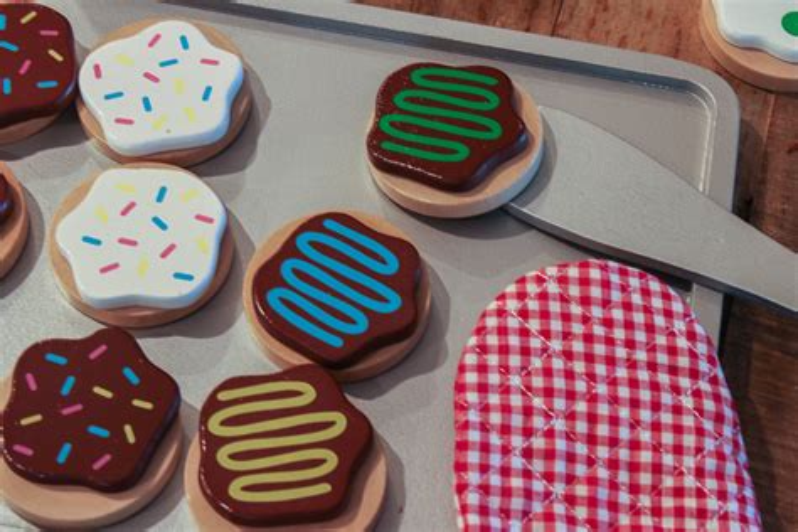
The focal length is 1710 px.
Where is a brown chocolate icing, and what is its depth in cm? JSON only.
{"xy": [280, 448], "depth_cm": 55.2}
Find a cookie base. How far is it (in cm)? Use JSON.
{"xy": [369, 359], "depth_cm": 57.6}
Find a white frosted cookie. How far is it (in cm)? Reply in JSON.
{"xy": [143, 239], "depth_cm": 59.1}
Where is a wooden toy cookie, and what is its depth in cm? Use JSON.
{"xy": [337, 295], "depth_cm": 58.2}
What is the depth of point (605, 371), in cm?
57.3
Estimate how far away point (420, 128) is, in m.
0.614
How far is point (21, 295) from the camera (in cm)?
59.3
